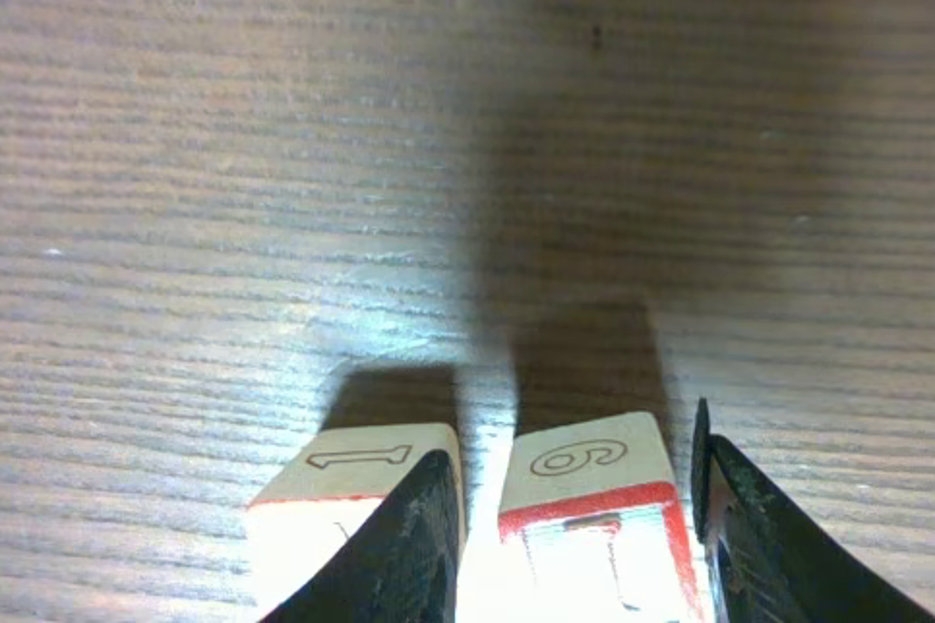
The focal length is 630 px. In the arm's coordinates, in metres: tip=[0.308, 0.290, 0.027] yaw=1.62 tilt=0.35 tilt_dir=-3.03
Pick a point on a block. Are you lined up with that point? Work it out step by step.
Block: at (330, 486)
Going straight down, the gripper lands at: (561, 502)
Gap right in the picture ≈ -0.040 m
Gap up in the picture ≈ -0.003 m
Picture right, in the arm's axes = (cos(yaw), sin(yaw)) = (cos(1.62), sin(1.62)) = (-0.049, 0.999)
Picture up, in the arm's axes = (-sin(yaw), cos(yaw)) = (-0.999, -0.049)
Move = gap right * picture right + gap up * picture up = -0.040 * (-0.049, 0.999) + (-0.003) * (-0.999, -0.049) = (0.005, -0.040) m
New position = tip + move = (0.308, 0.290) + (0.005, -0.040) = (0.313, 0.250) m
Distance to move = sqrt(0.005^2 + (-0.040)^2) = 0.040 m
Lined up (within 0.02 m)? 0.040 >= 0.02, so no
